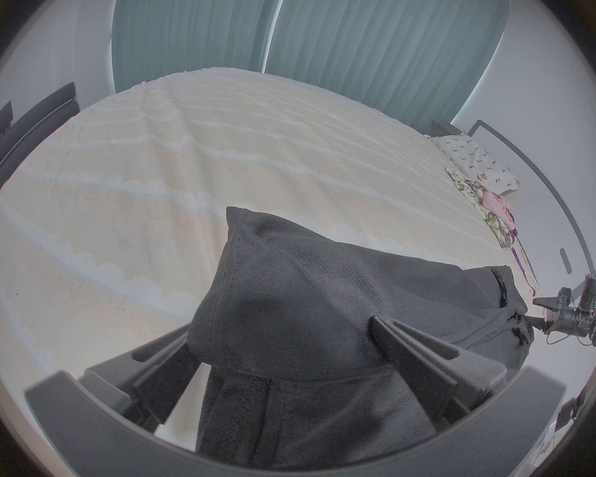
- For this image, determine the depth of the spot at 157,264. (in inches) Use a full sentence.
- In this image, the depth of the spot at 157,264 is roughly 3.3 inches.
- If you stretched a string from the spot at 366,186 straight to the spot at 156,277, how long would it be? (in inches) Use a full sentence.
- Measured in 3D, the distance from the spot at 366,186 to the spot at 156,277 is 9.1 inches.
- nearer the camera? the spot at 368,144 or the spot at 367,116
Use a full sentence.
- In the comparison between the spot at 368,144 and the spot at 367,116, the closer to the camera is the spot at 368,144.
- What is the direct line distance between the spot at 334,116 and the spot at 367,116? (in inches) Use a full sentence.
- Going straight from the spot at 334,116 to the spot at 367,116 covers 13.1 inches.
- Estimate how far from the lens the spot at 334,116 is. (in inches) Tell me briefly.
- The scene depth at the spot at 334,116 is 14.7 inches.
